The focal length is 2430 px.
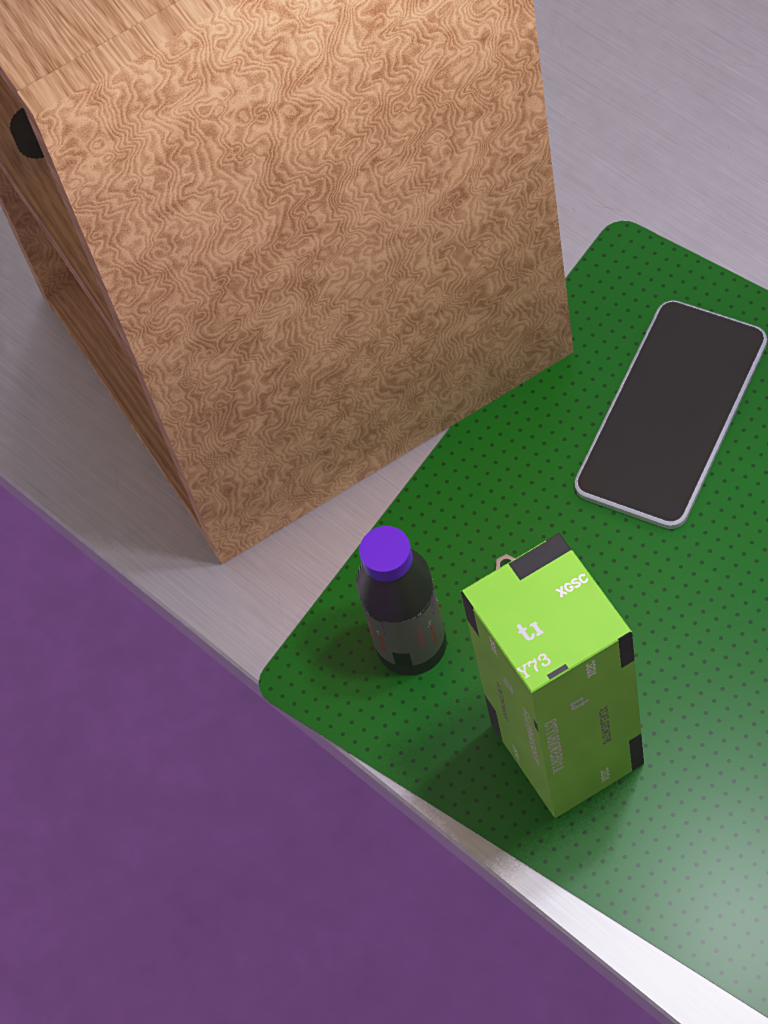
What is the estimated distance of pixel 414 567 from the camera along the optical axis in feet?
4.74

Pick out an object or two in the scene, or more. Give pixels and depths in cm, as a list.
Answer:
- phone (671, 414): 158.8 cm
- box (556, 673): 131.2 cm

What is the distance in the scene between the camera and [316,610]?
5.133 ft

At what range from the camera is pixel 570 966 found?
2.17 m

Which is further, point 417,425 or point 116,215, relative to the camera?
point 417,425

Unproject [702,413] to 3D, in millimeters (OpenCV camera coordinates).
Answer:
(208, -64, 1586)

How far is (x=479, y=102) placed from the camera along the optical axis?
53.37 inches

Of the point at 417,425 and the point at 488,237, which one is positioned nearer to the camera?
the point at 488,237

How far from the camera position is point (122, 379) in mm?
1645

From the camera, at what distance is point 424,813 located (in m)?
1.49

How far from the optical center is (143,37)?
46.42 inches

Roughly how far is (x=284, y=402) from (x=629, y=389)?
0.830 feet

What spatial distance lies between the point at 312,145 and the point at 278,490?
1.032ft

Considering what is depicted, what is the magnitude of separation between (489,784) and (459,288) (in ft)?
1.00

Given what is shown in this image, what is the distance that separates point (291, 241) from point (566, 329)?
299 millimetres

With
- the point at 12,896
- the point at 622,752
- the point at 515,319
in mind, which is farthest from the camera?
the point at 12,896

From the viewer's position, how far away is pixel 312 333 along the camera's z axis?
1440 millimetres

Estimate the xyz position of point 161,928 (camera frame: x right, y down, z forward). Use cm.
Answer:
(-20.5, 38.3, 223.8)
